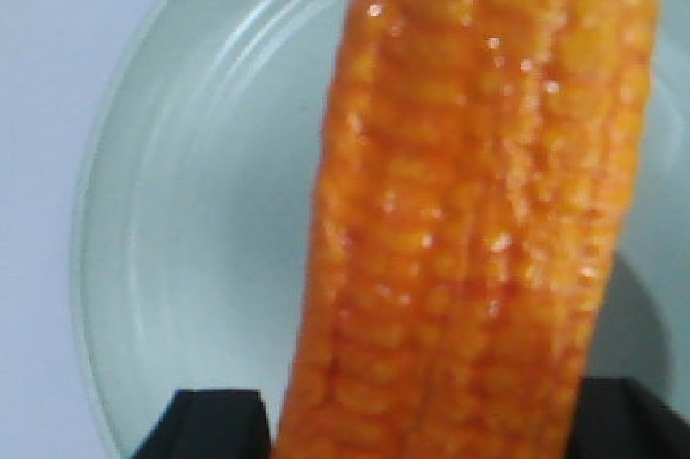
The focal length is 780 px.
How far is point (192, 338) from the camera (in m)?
0.21
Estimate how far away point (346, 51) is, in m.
0.09
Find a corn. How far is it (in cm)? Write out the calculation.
Position in the image: (493, 80)
Edge pixels: (312, 223), (608, 272)
Span in the image = sqrt((608 - 312)**2 + (272 - 223)**2) = 300 px
Physical span ~ 3.6 cm
Depth = focal length * physical span / span in the image = 780 * 3.6 / 300 = 9.4 cm
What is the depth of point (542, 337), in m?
0.09
